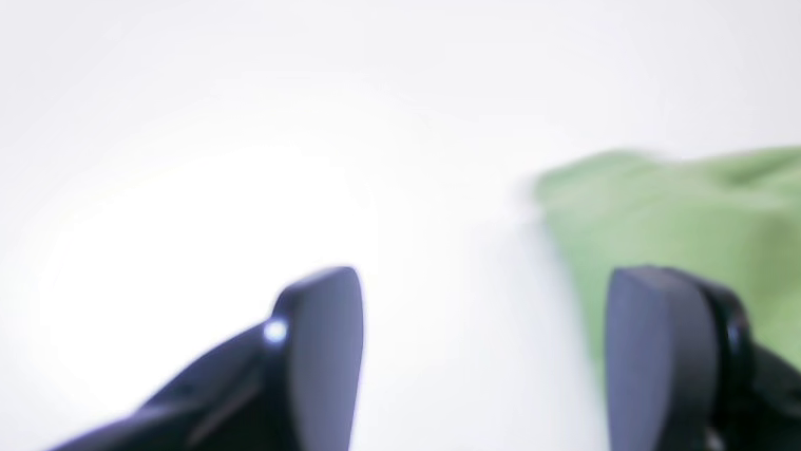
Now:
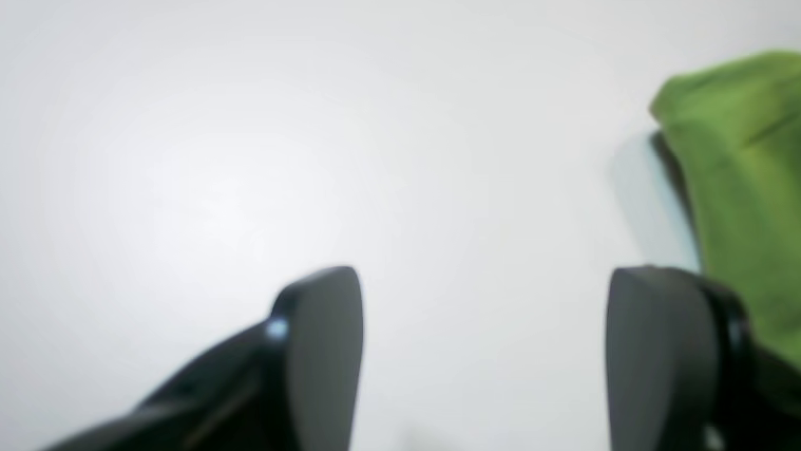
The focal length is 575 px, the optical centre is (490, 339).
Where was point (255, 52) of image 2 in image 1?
[26, 297]
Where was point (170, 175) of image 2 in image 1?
out of view
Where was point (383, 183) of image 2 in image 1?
hidden
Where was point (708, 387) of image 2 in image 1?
on the gripper
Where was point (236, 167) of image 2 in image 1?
[16, 428]
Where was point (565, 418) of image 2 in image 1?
out of view
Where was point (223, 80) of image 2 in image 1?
out of view
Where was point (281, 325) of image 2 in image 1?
on the gripper
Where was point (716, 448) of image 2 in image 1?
on the gripper
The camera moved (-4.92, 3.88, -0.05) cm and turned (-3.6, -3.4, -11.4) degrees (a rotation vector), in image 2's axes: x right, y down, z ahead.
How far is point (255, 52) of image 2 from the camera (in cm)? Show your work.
Same point in image 1: (26, 297)
Lens distortion: small
Corrected for the turn = (26, 297) rotated by (3.6, 3.4, 11.4) degrees = (95, 178)
Disparity in x = 95 − 255 = -160 px
Pixels from centre = 95 − 490 = -395 px
Depth = (focal length × move right − pixels from centre × move ahead) / disparity = (575 × (-4.92) − (-395) × (-0.05)) / (-160) = (-2829 − 19.75) / (-160) = -2848.75 / (-160) = 17.8 cm
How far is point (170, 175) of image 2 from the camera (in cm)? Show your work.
Same point in image 1: out of view, so can't triangulate
Depth ≈ 16.2 cm
